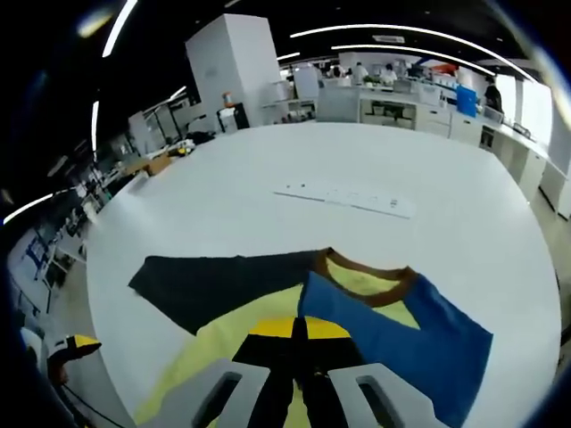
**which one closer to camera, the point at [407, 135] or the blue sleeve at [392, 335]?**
blue sleeve at [392, 335]

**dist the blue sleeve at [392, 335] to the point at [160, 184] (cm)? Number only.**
99.3

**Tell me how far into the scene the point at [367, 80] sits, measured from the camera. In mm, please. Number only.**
3466

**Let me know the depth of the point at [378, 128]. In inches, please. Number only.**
26.6

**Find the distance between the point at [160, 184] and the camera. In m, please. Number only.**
0.720

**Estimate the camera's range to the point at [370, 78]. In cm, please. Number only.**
344.4

